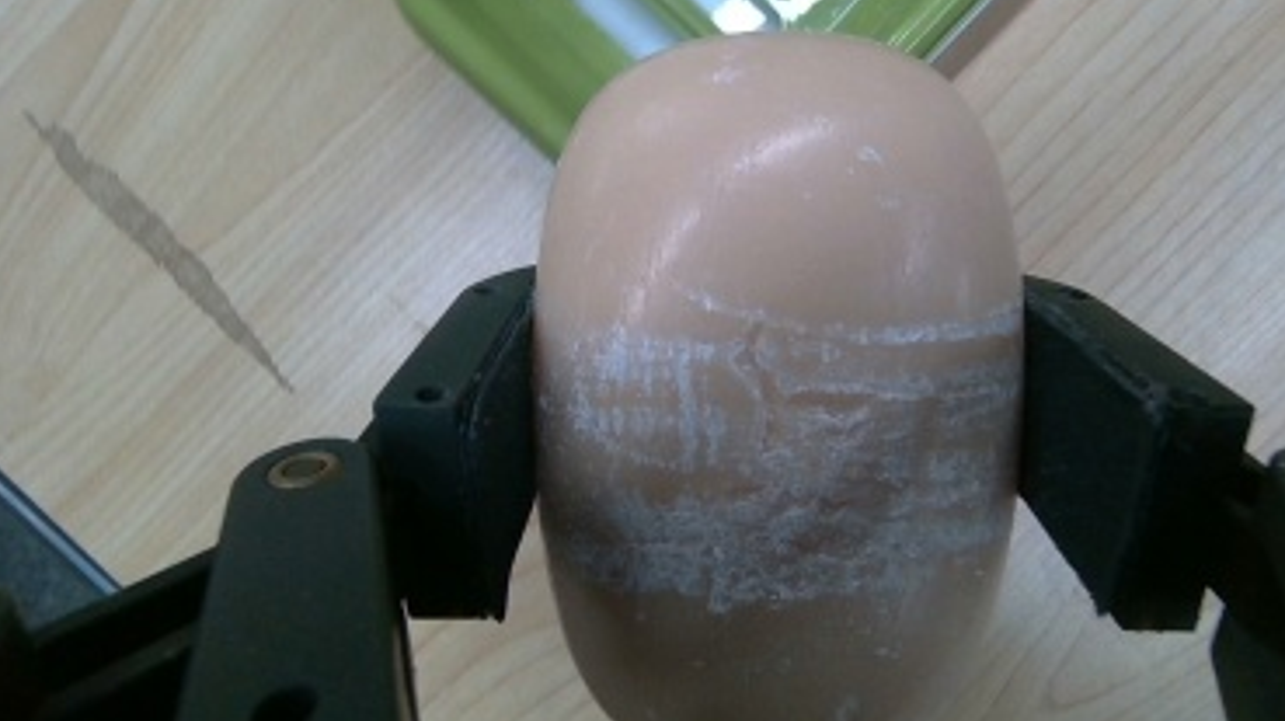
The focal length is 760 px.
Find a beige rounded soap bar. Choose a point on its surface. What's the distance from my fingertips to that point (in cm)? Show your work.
Where the fingertips would meet: pixel (757, 364), depth: about 11.4 cm
Beige rounded soap bar: pixel (778, 304), depth: about 6.8 cm
Forward = object depth - fingertip depth = 6.8 - 11.4 = -4.6 cm
Right of the fingertips: about -0.2 cm
Down from the fingertips: about -0.8 cm
Distance = sqrt(forward^2 + right^2 + down^2) = sqrt((-4.6)^2 + (-0.2)^2 + (-0.8)^2) = 4.7 cm
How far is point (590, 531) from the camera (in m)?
0.076
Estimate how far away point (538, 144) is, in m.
0.139
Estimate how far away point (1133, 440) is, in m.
0.068
